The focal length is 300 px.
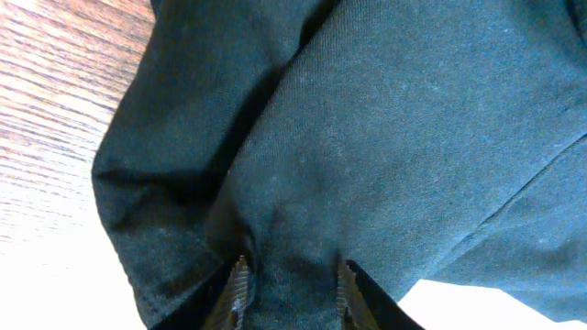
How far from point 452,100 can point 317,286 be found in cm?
7.7

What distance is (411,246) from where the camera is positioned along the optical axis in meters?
0.106

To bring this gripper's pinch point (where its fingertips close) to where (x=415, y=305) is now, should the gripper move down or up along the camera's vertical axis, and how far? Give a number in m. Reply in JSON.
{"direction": "down", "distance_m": 0.052}

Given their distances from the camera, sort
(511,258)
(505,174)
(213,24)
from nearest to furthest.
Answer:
(213,24) < (505,174) < (511,258)

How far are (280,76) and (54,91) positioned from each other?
0.077 meters

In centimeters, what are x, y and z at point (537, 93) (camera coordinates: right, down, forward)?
(8.8, -2.6, 10.6)

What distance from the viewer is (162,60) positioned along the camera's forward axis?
87mm

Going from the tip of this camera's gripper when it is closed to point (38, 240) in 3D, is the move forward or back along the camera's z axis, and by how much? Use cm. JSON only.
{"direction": "forward", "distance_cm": 2.5}

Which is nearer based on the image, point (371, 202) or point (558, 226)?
point (371, 202)

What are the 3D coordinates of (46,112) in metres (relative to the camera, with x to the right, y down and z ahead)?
(-0.086, -0.019, 0.102)

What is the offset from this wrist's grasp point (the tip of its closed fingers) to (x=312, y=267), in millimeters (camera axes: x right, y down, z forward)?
(7, 1, 6)

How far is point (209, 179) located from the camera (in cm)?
10.1

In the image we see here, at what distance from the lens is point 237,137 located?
0.325 ft

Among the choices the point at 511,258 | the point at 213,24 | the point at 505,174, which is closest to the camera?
the point at 213,24

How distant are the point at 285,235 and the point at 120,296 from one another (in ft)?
0.320

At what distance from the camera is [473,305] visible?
19.4cm

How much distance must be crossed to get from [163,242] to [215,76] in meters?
0.056

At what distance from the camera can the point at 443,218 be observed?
10.6 centimetres

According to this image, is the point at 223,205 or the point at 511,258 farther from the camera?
the point at 511,258

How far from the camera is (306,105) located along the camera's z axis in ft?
0.295

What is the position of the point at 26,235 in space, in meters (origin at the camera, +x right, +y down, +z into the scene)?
(-0.108, 0.028, 0.119)

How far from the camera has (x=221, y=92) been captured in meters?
0.093

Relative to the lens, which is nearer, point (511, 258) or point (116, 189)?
point (116, 189)

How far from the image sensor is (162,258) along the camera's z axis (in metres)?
0.097

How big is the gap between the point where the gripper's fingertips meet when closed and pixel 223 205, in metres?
0.030

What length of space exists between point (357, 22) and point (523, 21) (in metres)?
0.059

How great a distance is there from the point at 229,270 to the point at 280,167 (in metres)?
0.034
